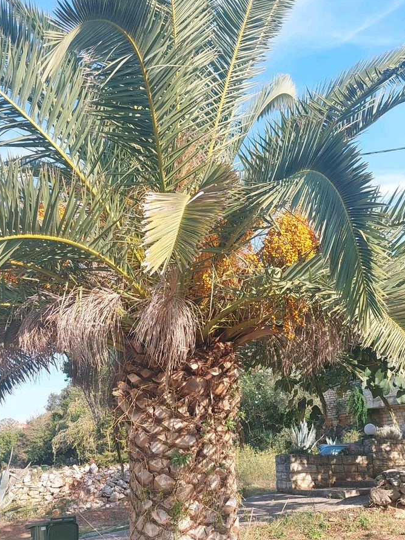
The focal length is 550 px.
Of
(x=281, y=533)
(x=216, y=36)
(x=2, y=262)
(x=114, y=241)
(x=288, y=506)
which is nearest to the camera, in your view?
(x=2, y=262)

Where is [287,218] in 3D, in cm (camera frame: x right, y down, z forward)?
(88, -53, 570)

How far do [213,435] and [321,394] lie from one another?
4751 mm

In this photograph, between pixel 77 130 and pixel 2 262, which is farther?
pixel 77 130

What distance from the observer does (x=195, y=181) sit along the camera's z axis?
18.2ft

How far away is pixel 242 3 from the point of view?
19.8 ft

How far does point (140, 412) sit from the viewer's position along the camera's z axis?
5.73m

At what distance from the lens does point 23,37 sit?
5.58 metres

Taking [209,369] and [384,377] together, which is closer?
[209,369]

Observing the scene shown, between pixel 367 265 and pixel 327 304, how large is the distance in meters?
1.59

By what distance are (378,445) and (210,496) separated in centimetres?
906

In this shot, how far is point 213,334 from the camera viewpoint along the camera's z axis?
243 inches

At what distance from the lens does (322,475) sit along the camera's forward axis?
14.8m

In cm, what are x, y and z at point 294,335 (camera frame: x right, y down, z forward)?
(96, 68, 577)

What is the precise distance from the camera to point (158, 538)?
18.0 feet

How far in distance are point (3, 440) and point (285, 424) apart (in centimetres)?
1457

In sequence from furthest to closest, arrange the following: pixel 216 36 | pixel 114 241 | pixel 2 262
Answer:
pixel 216 36
pixel 114 241
pixel 2 262

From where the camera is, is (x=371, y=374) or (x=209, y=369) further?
(x=371, y=374)

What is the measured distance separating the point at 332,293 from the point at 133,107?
260 centimetres

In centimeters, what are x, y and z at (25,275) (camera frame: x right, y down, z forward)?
(-186, 5, 579)

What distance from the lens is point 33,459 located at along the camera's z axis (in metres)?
22.9

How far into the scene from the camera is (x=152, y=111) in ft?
15.8

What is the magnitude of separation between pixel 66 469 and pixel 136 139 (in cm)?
1442
